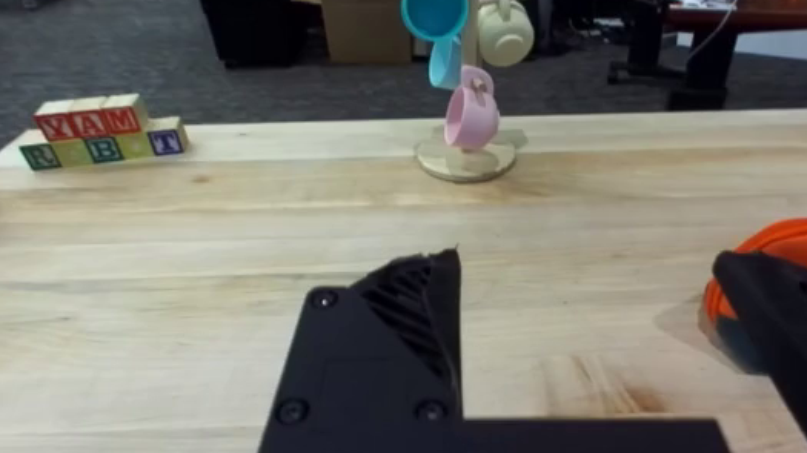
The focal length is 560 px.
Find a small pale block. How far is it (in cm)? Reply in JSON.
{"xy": [123, 109], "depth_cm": 56.5}
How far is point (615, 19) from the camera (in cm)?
339.7
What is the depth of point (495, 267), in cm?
44.6
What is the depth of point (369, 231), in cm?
48.8
